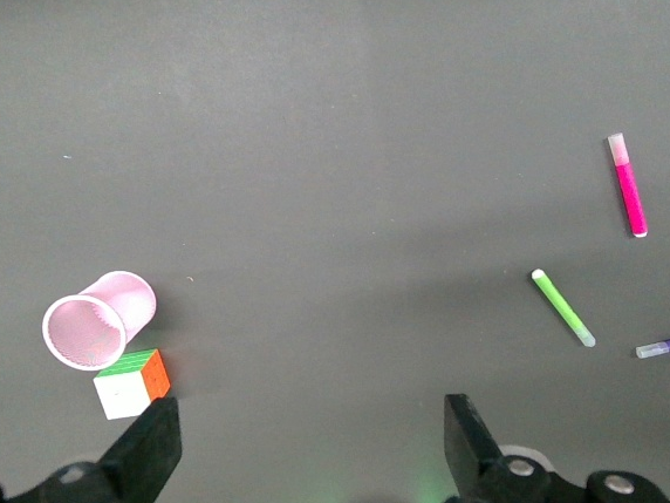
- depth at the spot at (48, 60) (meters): 0.517
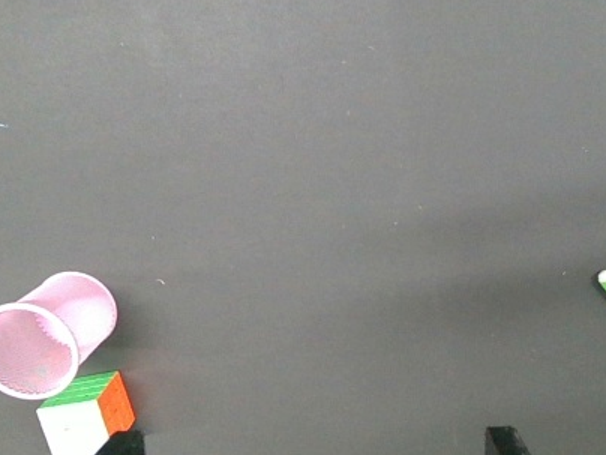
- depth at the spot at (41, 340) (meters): 0.552
